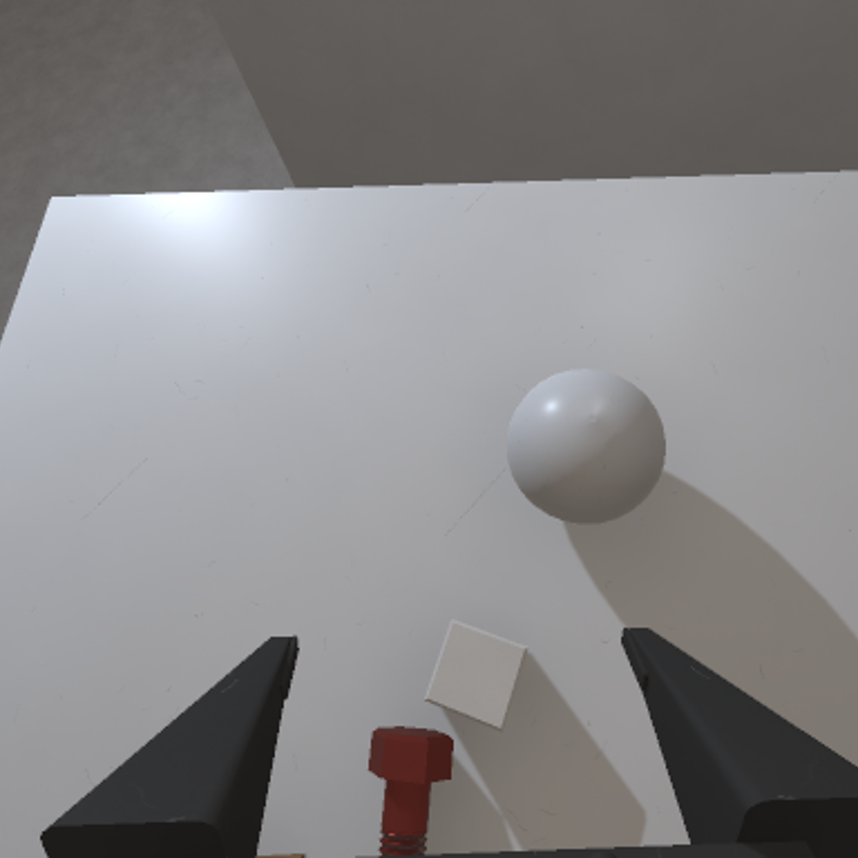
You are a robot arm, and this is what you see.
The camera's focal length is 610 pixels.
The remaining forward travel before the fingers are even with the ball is 59 mm.
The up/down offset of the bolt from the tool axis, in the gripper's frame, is 79 mm down.
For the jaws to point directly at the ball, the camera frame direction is up.
